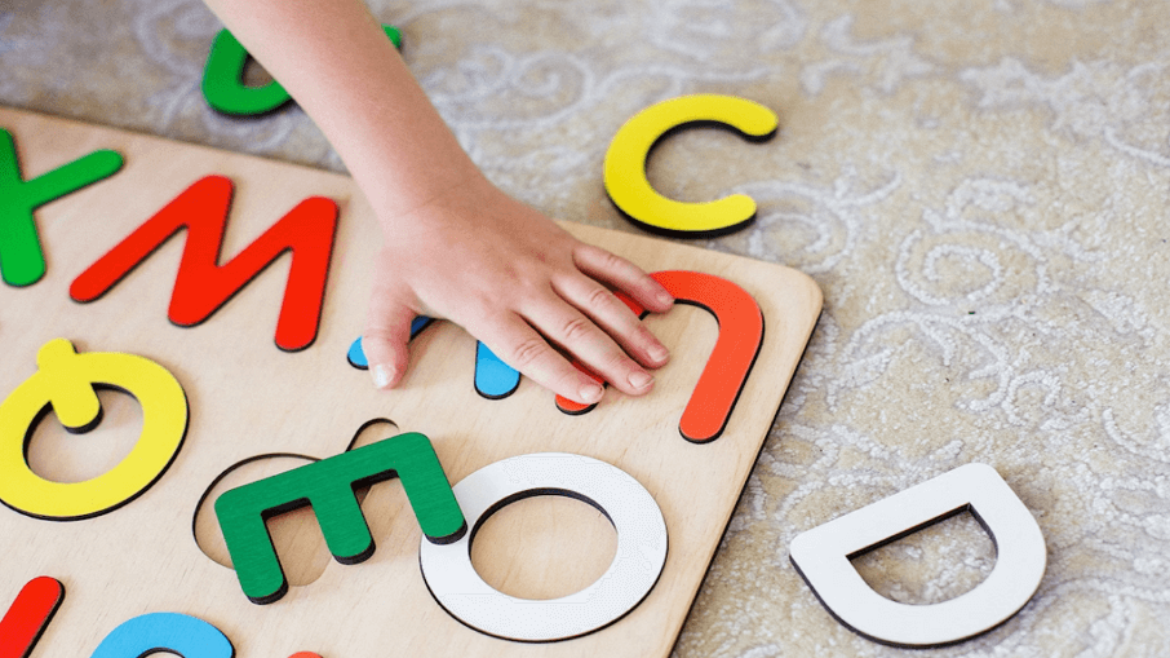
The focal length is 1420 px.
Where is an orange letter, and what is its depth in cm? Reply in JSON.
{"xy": [725, 350], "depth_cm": 33.5}
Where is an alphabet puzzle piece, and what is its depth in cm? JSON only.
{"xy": [905, 520], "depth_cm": 30.7}
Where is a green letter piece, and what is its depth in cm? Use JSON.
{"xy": [335, 508], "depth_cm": 31.3}
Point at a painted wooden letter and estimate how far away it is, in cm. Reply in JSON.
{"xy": [235, 272], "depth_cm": 36.5}
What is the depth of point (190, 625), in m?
0.304
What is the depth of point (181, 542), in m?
0.318
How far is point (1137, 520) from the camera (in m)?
0.305
